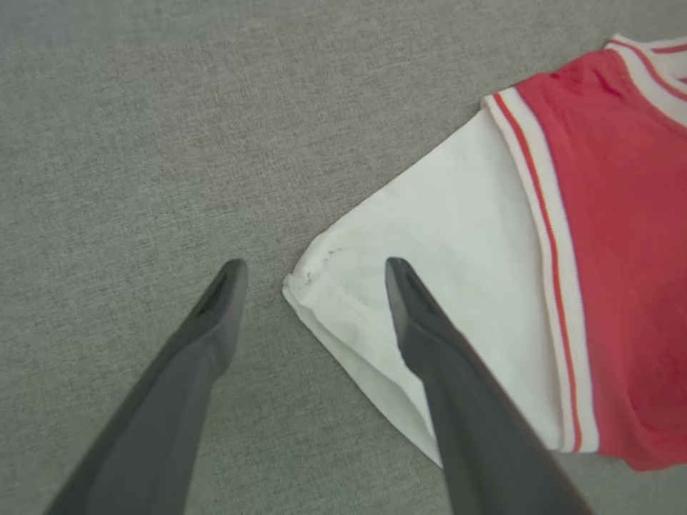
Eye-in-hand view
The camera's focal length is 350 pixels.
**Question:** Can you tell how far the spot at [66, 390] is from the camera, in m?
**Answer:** 0.129

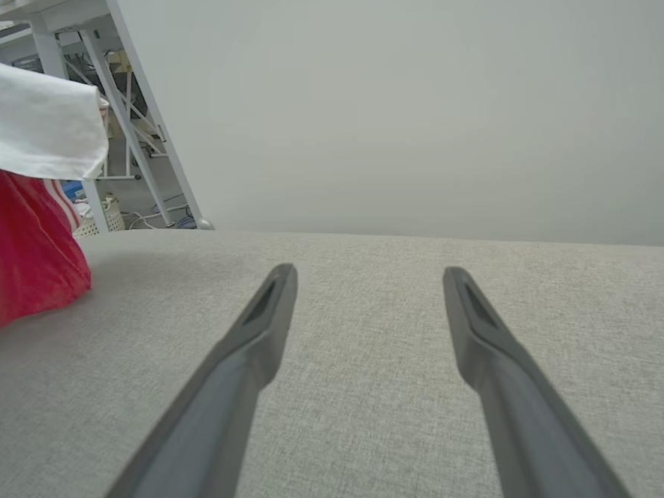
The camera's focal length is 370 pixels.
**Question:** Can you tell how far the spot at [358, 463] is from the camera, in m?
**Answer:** 0.184

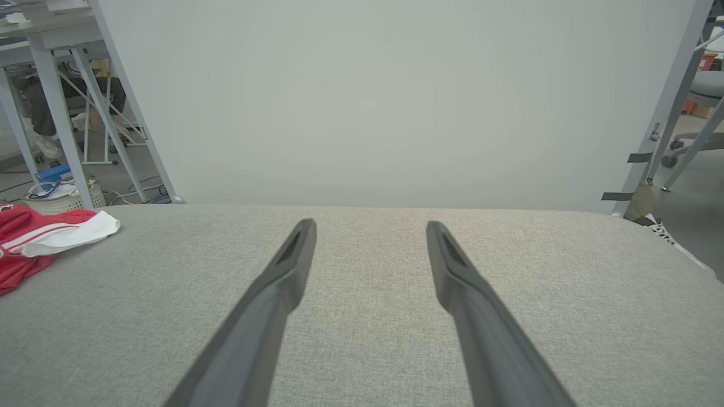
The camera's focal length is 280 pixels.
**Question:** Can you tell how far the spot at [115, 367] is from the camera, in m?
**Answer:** 0.235

